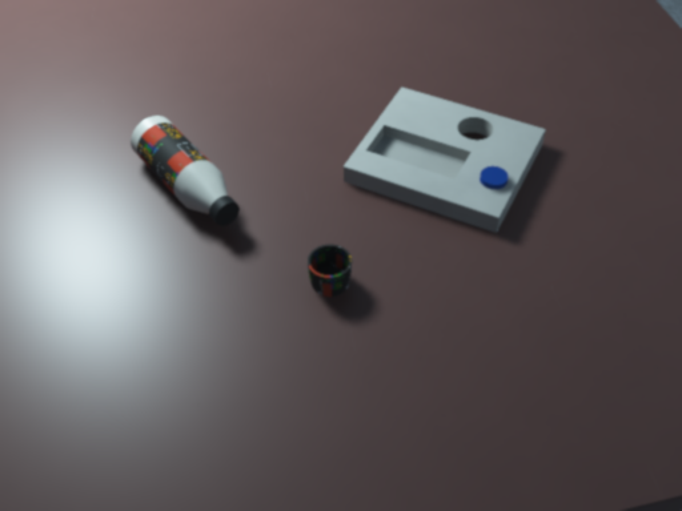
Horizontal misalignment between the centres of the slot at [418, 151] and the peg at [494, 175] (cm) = 9.4 centimeters
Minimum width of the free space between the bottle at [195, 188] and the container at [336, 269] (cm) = 10.4 centimeters
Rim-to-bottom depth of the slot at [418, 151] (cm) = 1.6 centimeters
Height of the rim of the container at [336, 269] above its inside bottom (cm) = 2.9 centimeters
